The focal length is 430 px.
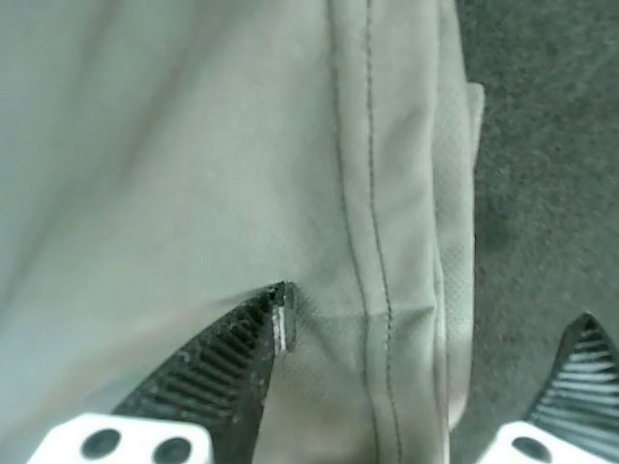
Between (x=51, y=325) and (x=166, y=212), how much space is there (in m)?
0.052

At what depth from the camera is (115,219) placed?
134 mm

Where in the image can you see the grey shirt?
(194, 145)

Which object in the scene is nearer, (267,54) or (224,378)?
(224,378)

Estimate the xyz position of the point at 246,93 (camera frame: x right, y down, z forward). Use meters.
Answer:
(-0.021, -0.039, 0.122)

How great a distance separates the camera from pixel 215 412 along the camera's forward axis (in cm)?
8.6

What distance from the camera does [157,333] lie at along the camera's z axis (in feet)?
0.447

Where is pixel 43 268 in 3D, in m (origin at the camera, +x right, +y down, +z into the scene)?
(-0.087, 0.011, 0.138)

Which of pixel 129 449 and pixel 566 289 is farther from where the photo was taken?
pixel 566 289

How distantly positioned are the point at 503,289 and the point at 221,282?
0.090m

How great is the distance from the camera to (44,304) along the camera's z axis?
0.451 ft

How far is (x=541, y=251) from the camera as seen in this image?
0.136m

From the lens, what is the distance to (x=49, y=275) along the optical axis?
5.40 inches

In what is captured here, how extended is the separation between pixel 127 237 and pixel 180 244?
0.017m

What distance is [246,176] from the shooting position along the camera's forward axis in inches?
5.02

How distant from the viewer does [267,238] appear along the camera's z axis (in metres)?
0.130

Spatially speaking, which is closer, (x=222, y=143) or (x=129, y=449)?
(x=129, y=449)

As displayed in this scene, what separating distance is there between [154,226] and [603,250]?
0.137 meters
